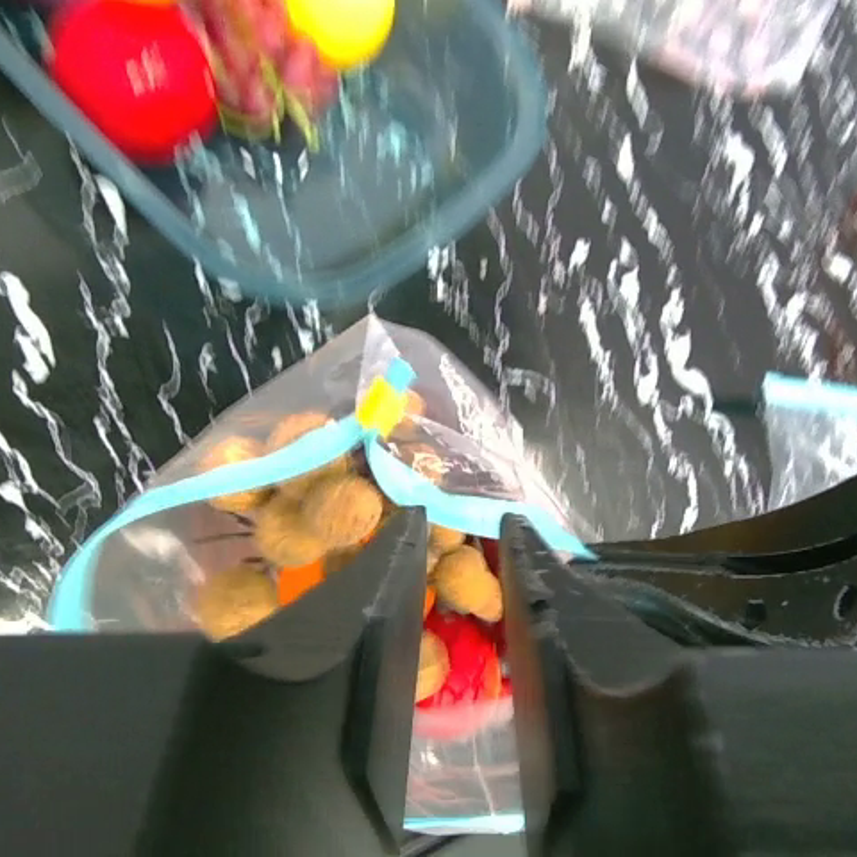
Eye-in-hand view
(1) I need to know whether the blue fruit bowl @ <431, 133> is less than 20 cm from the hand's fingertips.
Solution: No
